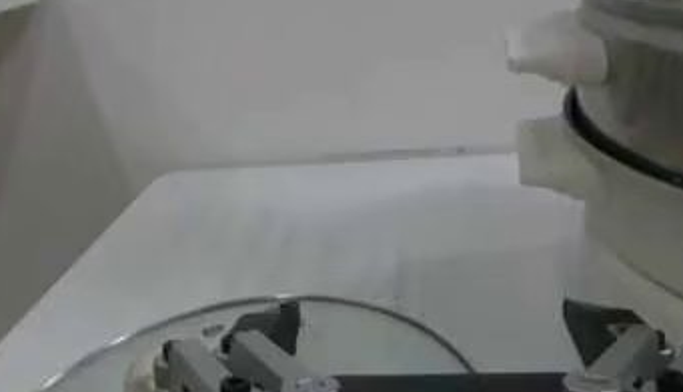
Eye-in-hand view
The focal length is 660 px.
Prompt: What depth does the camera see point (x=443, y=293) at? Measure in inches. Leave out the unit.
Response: 18.5

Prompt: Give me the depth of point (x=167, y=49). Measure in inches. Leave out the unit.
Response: 27.6

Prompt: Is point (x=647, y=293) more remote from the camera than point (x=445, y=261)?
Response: nope

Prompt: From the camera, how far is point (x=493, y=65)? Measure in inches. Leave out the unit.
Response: 25.9

